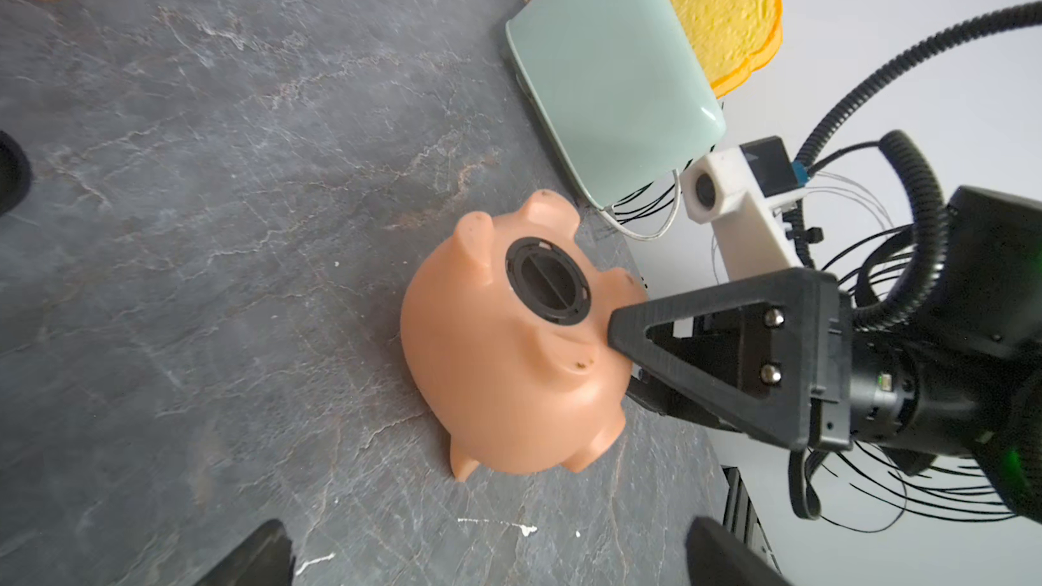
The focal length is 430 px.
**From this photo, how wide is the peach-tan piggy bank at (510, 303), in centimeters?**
Probably around 11.4 cm.

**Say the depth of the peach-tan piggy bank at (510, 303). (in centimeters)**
Depth: 16.9 cm.

